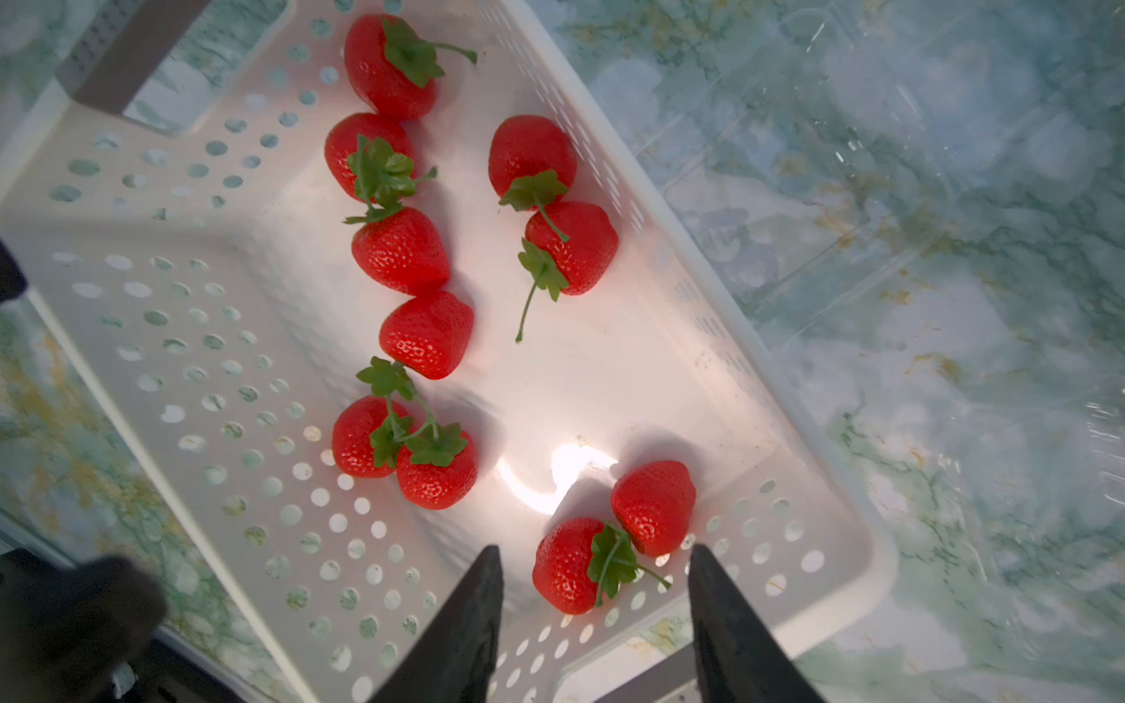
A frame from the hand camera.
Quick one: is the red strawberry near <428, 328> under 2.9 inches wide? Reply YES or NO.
YES
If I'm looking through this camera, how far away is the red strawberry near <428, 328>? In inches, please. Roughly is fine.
8 inches
